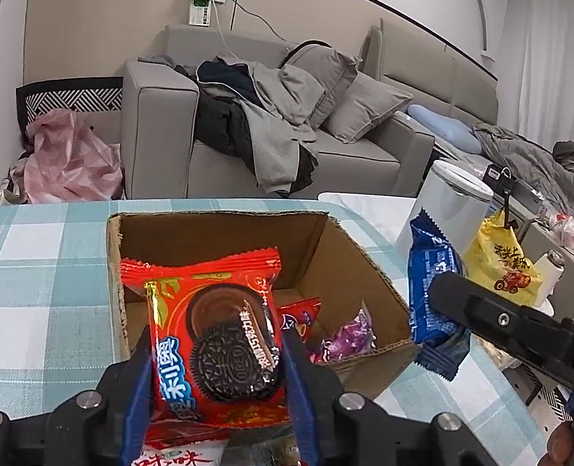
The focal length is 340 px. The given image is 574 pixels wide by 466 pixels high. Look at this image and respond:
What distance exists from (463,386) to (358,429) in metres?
0.340

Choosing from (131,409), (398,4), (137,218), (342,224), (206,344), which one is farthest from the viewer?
(398,4)

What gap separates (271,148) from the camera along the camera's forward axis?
1106mm

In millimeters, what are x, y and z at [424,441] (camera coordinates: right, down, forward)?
(37, 51, 68)

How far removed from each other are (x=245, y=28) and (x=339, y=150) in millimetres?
875

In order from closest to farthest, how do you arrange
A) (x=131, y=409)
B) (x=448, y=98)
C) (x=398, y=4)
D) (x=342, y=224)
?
1. (x=131, y=409)
2. (x=342, y=224)
3. (x=398, y=4)
4. (x=448, y=98)

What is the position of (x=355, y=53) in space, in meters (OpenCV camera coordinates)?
(0.493, -1.157, 1.957)

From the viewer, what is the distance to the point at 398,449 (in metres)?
0.066

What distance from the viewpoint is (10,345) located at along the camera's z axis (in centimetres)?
20.4

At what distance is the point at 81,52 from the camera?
1239 mm

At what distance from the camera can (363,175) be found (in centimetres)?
144.7

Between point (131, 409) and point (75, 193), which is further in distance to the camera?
point (75, 193)

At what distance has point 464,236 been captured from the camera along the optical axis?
0.570m

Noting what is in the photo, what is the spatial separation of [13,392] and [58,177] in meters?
1.270

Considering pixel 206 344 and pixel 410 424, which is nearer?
pixel 410 424

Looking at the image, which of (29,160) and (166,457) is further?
(29,160)

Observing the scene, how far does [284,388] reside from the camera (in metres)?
0.103

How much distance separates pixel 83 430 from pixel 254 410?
0.187 ft

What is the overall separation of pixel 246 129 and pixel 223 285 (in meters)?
1.022

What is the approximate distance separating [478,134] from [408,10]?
1.015m

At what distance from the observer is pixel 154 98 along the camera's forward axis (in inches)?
33.82

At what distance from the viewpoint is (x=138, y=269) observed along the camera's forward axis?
0.407ft

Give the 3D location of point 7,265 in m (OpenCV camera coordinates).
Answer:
(-0.302, 0.033, 0.275)
